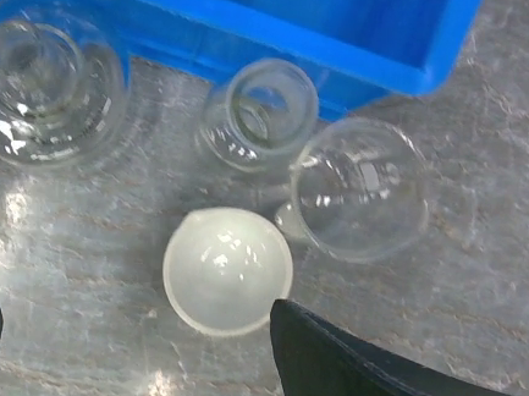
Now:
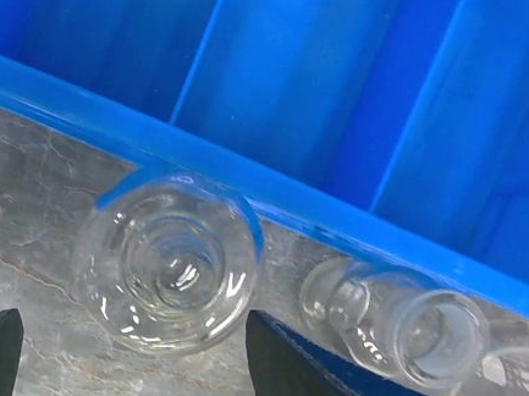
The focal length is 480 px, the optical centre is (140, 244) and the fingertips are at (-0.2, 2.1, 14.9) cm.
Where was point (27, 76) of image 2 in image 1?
out of view
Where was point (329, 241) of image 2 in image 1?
[211, 74]
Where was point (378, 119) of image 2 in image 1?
out of view
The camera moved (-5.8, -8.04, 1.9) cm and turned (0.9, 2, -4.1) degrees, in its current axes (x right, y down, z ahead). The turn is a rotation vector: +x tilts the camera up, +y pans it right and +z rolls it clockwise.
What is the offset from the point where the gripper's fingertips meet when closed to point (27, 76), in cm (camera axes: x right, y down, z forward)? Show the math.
Same point in image 1: out of view, so can't triangulate
Estimated depth ≈ 14.8 cm
Right of the camera = (x - centre x) × depth / focal length = (27 - 140) × 14.8 / 480 = -3.5 cm
Down from the camera = (y - centre y) × depth / focal length = (76 - 244) × 14.8 / 480 = -5.2 cm
From the fingertips = (right, down, depth) - fingertips = (-3.5, -5.2, 14.8) - (-0.2, 2.1, 14.9) = (-3.3, -7.3, -0.1) cm
Between the fingers? no
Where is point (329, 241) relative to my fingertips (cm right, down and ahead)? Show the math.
Same point in image 1: (211, 74)
Lens distortion: small
Without the rotation = (211, 74) rotated by (-0.9, -2, 4.1) degrees = (205, 88)
Parallax in y = 88 - 241 = -153 px
Pixels from centre = 88 - 244 = -156 px
Depth = (focal length × move down - pixels from centre × move ahead) / parallax = (480 × (-8.04) - (-156) × 1.9) / (-153) = (-3859.2 - (-296.4)) / (-153) = -3562.8 / (-153) = 23.3 cm
Right of the camera = (x - centre x) × depth / focal length = (329 - 140) × 23.3 / 480 = 9.2 cm
Down from the camera = (y - centre y) × depth / focal length = (241 - 244) × 23.3 / 480 = -0.1 cm
From the fingertips = (right, down, depth) - fingertips = (9.2, -0.1, 23.3) - (-0.2, 2.1, 14.9) = (9.4, -2.2, 8.4) cm
Between the fingers? no
